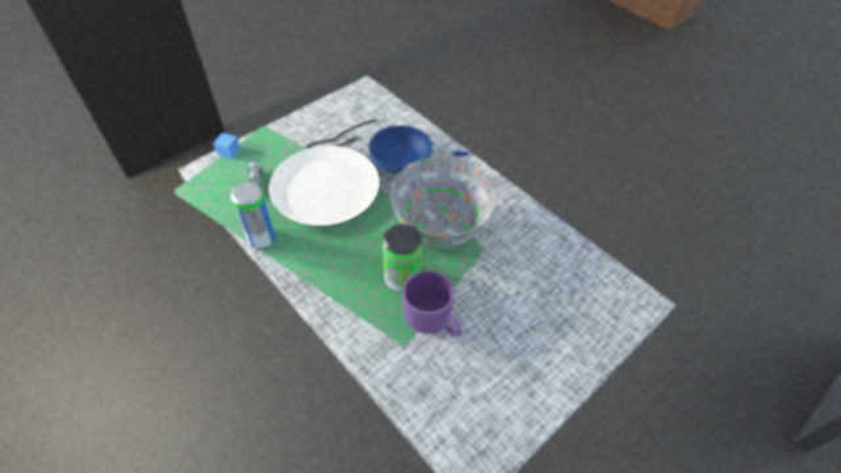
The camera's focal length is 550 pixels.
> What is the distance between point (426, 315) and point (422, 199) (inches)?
11.8
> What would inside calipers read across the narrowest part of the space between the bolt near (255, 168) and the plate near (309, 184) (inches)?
0.9
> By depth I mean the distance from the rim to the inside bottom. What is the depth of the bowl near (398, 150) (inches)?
1.4
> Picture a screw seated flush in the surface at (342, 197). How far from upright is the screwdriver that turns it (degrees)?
0
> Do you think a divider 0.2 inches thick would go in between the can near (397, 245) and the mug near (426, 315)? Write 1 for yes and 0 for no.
1
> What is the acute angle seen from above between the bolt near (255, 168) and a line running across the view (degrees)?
82
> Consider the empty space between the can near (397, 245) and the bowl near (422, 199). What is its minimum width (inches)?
0.5
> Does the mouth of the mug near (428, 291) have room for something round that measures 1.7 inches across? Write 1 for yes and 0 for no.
1
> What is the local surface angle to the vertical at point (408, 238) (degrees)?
90
